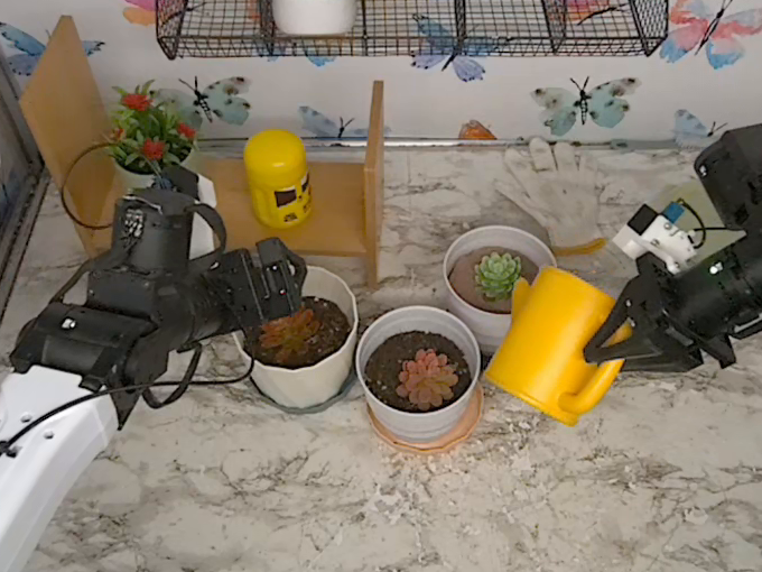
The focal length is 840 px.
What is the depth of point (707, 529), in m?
0.889
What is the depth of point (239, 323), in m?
0.704
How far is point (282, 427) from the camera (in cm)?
96.0
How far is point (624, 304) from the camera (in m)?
0.702
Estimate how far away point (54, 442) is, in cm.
49.0
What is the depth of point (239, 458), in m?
0.937
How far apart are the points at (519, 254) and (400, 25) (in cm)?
36.3
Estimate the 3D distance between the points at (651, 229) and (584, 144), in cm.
57.1
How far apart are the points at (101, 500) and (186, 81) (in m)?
0.574
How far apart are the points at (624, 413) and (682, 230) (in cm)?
33.0
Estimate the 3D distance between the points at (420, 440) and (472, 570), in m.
0.143
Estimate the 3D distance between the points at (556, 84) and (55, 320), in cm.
84.6
